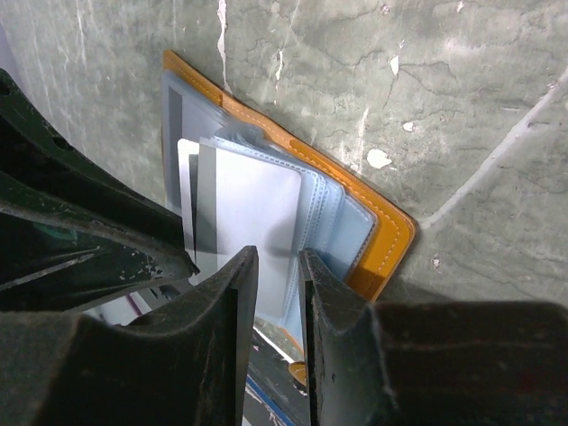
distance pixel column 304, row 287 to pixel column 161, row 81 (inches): 6.3
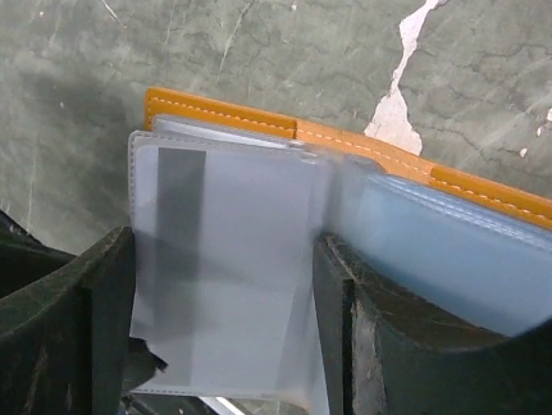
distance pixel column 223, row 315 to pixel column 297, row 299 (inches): 1.0
